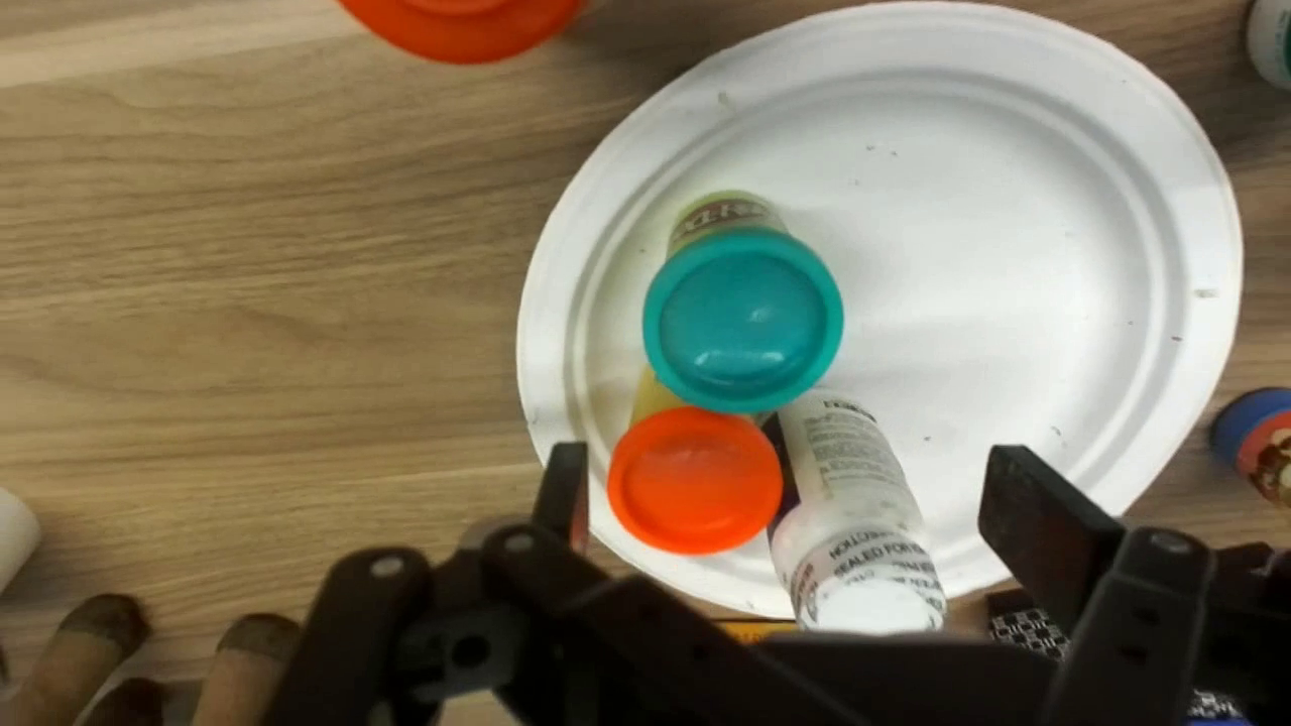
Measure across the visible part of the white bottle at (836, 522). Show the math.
True size ≈ 4.3 cm
Edges: (770, 543), (915, 499)
Apparent size = √((915 - 770)² + (543 - 499)²) = 152 px
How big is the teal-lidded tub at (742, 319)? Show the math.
True size ≈ 5.1 cm
Edges: (673, 392), (801, 242)
Apparent size = √((801 - 673)² + (392 - 242)²) = 197 px
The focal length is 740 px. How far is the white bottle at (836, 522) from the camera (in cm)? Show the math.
Distance from the camera = focal length · true size / apparent size = 740 · 4.3 / 152 = 20.9 cm
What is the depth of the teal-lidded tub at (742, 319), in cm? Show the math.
Distance from the camera = focal length · true size / apparent size = 740 · 5.1 / 197 = 19.2 cm
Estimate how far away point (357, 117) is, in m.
0.21
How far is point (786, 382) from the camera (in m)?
0.20
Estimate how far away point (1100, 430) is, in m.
0.25
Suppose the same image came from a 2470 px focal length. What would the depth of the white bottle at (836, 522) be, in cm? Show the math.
Distance from the camera = focal length · true size / apparent size = 2470 · 4.3 / 152 = 69.9 cm
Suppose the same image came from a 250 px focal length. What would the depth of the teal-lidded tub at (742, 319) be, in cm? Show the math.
Distance from the camera = focal length · true size / apparent size = 250 · 5.1 / 197 = 6.5 cm
